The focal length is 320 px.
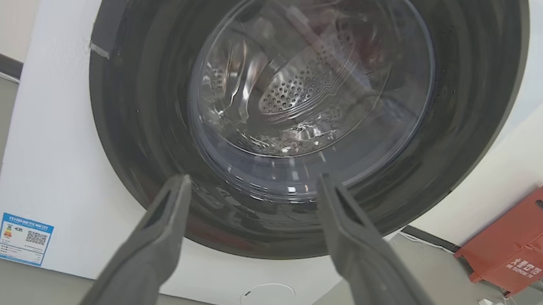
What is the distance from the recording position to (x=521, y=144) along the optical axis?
3.393 ft

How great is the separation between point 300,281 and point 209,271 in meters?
0.181

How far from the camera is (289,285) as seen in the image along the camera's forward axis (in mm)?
612

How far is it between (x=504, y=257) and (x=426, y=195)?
989 millimetres

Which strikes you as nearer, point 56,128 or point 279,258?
point 56,128

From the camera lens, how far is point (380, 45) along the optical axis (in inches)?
14.67

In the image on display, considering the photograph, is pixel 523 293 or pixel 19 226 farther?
pixel 523 293

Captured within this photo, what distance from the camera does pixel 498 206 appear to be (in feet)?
3.940

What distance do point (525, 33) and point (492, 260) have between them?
1.141 m

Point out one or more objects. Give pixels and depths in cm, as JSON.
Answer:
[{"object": "red crate", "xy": [530, 237], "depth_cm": 113.0}]

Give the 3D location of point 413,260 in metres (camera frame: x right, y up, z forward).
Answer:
(0.481, -0.368, 1.100)

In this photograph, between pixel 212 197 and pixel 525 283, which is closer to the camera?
pixel 212 197

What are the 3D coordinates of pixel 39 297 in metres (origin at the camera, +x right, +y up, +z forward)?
(-0.361, -0.227, 0.469)

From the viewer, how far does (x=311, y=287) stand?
0.630 meters

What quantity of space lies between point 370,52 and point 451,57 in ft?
0.288

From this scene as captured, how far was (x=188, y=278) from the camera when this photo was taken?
54.3cm

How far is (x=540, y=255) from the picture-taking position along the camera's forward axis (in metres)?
1.164

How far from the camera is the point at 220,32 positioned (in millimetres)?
318
